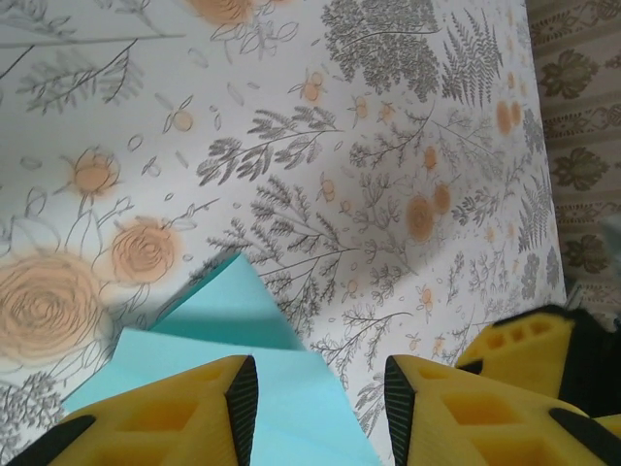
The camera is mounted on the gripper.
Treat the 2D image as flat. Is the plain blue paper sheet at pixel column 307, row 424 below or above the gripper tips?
Below.

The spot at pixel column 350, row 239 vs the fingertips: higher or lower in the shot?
Higher.

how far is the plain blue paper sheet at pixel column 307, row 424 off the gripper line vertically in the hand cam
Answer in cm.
Down: 12.8 cm.

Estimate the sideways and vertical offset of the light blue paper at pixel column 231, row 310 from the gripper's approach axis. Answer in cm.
Left: 4.4 cm, down: 4.8 cm.

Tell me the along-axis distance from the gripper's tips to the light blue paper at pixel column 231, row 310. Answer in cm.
8.7 cm.

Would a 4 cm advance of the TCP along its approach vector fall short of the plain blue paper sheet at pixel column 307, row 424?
Yes.

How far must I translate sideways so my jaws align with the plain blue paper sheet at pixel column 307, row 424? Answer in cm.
Left: 0.6 cm.

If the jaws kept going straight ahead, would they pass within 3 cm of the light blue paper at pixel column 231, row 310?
No.

